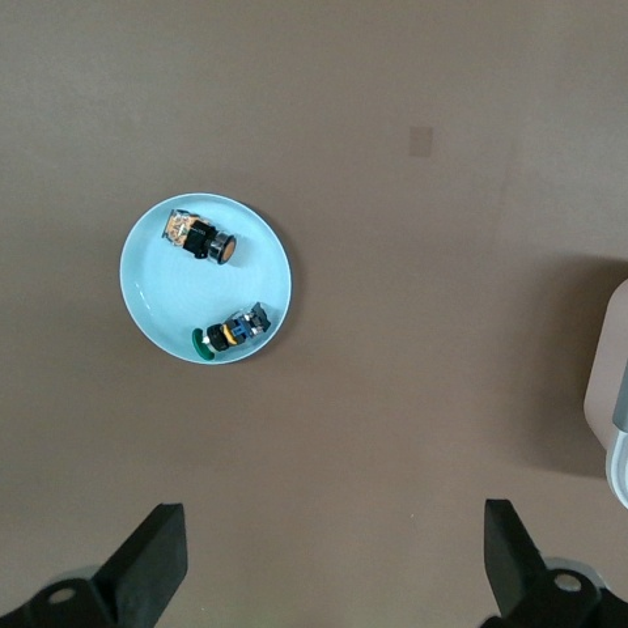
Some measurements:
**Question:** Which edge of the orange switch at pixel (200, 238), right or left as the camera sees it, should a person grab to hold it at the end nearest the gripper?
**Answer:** Right

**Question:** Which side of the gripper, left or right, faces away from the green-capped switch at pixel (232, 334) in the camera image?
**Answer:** Right

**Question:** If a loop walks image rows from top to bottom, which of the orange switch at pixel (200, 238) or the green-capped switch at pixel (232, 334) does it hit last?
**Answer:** The green-capped switch

